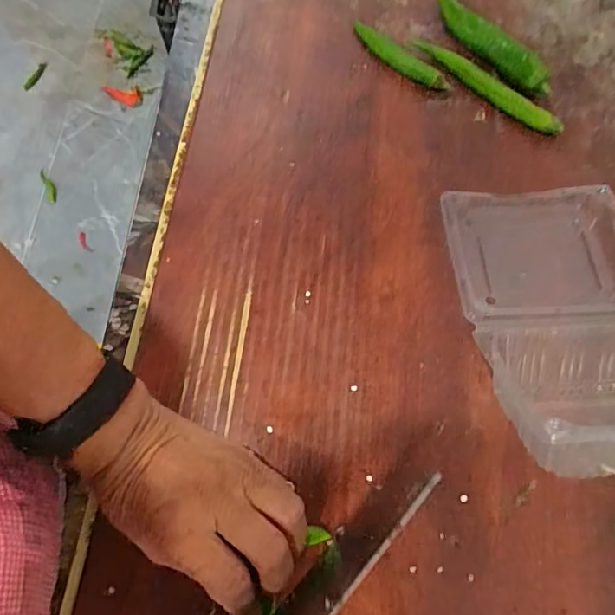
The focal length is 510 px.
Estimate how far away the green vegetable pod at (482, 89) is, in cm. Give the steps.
Edge pixels: (415, 41), (558, 133)
True span ~ 15.7 cm
Apparent span = sqrt((558 - 415)**2 + (133 - 41)**2) = 170 px
Depth = focal length * true span / apparent span = 510 * 15.7 / 170 = 47.1 cm
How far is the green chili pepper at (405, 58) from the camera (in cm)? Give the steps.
Edge pixels: (353, 28), (447, 90)
True span ~ 10.7 cm
Apparent span = sqrt((447 - 353)**2 + (90 - 28)**2) = 113 px
Depth = focal length * true span / apparent span = 510 * 10.7 / 113 = 48.3 cm
